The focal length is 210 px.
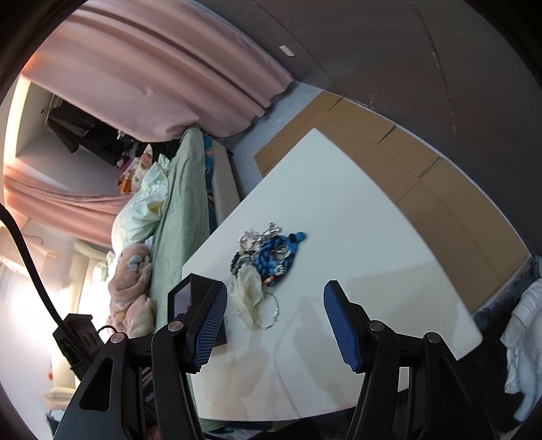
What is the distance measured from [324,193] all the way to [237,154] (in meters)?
1.470

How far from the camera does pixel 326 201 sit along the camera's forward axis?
0.804ft

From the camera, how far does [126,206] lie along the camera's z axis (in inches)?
56.03

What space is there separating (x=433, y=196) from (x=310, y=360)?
599 millimetres

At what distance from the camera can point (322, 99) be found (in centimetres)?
105.4

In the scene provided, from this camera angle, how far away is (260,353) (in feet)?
0.768

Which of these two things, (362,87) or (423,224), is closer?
(423,224)

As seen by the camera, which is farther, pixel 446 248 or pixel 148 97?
pixel 148 97

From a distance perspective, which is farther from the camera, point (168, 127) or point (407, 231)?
point (168, 127)

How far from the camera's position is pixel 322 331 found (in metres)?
0.191

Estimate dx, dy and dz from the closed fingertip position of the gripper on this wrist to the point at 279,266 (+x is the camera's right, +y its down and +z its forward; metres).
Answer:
(0.006, 0.005, 0.126)

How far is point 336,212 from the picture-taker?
0.756ft

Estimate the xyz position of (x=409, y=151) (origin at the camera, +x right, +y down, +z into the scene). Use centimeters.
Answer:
(48.8, -29.3, 59.2)

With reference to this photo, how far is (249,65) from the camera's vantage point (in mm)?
1098

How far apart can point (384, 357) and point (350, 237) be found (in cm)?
16.1

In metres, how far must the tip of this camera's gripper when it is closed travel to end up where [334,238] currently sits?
0.117

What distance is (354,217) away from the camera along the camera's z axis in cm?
21.1

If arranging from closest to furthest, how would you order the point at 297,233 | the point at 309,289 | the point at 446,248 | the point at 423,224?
1. the point at 309,289
2. the point at 297,233
3. the point at 446,248
4. the point at 423,224

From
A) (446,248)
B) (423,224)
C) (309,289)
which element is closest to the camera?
(309,289)

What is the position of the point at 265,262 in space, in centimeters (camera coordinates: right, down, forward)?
(-1.1, 3.8, 26.5)

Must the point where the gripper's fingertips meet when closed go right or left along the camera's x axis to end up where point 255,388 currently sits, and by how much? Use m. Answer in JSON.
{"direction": "left", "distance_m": 0.024}

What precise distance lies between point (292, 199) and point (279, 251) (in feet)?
0.256

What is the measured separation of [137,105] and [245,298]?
1549 millimetres

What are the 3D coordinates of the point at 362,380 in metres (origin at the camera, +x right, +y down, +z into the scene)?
(0.080, 0.134, 0.141)

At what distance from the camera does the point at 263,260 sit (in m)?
0.266

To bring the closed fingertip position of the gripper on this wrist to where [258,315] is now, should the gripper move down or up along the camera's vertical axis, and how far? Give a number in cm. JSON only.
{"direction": "down", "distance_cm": 7.2}

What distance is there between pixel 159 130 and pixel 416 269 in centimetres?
155.1
